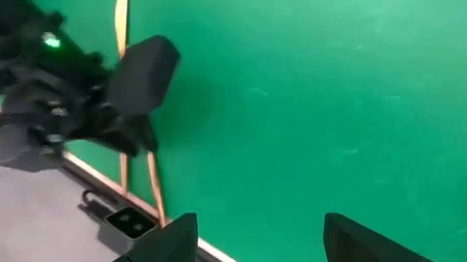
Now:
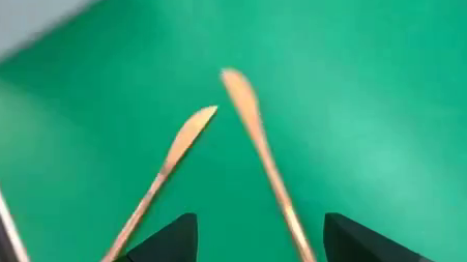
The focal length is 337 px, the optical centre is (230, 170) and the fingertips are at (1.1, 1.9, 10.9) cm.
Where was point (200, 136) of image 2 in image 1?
[129, 17]
